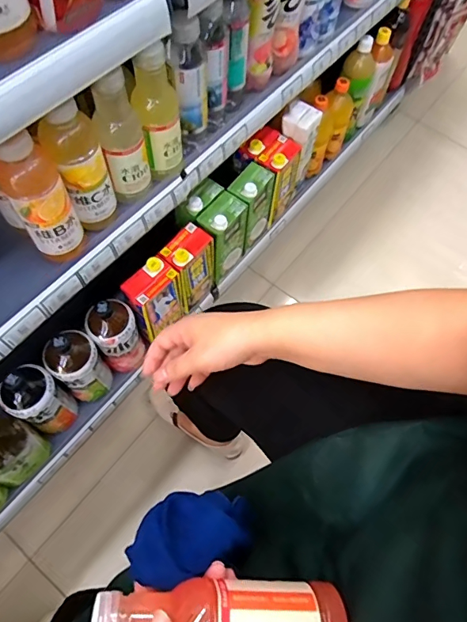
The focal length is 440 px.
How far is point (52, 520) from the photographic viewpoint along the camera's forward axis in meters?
0.89

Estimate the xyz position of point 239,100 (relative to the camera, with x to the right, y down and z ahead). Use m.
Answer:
(0.010, -0.367, 0.772)

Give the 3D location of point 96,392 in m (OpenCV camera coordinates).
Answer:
(-0.260, 0.155, 0.836)

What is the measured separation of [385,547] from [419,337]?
0.17 m

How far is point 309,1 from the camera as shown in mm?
728

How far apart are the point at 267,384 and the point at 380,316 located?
19.9cm

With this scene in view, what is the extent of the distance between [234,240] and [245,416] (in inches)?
18.17

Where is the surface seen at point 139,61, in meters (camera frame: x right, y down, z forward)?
(-0.112, -0.300, 0.530)

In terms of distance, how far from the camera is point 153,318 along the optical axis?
822mm

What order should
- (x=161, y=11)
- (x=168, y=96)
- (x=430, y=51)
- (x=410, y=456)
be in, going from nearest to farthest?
(x=410, y=456) < (x=161, y=11) < (x=168, y=96) < (x=430, y=51)

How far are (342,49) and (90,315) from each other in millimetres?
714

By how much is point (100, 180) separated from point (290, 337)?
1.062 ft

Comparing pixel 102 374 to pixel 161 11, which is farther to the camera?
pixel 102 374

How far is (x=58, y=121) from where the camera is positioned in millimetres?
489

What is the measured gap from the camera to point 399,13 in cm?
105.3

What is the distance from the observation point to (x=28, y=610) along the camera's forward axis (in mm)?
817

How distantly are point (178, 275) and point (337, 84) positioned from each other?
0.60 m

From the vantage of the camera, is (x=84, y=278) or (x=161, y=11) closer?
(x=161, y=11)

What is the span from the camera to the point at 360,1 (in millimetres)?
893

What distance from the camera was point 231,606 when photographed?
13.41 inches

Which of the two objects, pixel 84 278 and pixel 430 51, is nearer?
pixel 84 278

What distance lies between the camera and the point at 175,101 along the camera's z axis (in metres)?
0.61

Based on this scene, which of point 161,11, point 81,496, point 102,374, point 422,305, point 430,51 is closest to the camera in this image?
point 422,305
